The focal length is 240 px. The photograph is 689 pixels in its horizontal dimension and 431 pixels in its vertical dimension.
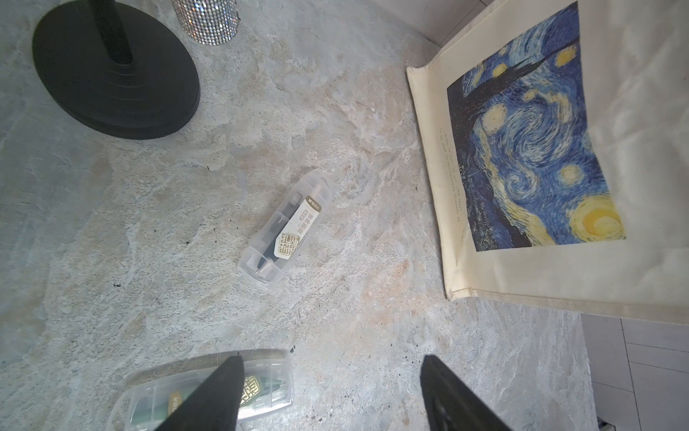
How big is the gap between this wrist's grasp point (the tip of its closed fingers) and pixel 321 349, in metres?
0.181

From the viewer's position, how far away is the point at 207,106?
245 mm

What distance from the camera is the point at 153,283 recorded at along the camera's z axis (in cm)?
20.2

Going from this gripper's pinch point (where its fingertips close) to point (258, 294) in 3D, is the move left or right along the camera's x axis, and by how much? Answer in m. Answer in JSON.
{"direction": "left", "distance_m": 0.075}

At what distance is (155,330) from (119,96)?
0.609ft

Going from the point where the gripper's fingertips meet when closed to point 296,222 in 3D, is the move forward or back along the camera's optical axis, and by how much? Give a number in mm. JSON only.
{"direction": "forward", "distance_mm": 155}

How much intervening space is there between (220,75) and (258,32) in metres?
0.077

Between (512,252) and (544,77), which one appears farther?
(512,252)

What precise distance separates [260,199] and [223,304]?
101 mm

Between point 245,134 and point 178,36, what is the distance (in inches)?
4.27

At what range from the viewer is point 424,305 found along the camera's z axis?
336 millimetres

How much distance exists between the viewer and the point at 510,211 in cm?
28.6

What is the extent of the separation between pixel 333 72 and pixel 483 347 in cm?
44.7

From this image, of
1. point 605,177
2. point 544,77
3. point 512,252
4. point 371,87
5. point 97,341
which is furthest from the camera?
point 371,87

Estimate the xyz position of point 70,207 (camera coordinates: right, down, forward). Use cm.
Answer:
(-20.4, -1.5, 18.6)

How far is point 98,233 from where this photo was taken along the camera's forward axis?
0.191 metres

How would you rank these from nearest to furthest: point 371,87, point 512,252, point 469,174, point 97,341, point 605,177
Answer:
1. point 97,341
2. point 605,177
3. point 512,252
4. point 469,174
5. point 371,87

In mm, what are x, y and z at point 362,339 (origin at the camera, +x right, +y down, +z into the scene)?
(33, 125, 284)

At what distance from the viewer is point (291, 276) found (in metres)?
0.258

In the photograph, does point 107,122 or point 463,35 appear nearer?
point 107,122

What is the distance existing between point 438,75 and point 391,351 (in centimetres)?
37.4

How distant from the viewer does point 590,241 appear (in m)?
0.229

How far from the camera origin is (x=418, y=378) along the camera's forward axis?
0.313 m

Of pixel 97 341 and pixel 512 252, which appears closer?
pixel 97 341

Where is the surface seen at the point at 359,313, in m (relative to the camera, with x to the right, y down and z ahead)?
(0.030, 0.097, 0.288)

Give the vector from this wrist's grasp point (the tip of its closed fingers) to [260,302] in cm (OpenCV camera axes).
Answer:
(-7.3, 2.0, 14.3)

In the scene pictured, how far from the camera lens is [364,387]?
276 millimetres
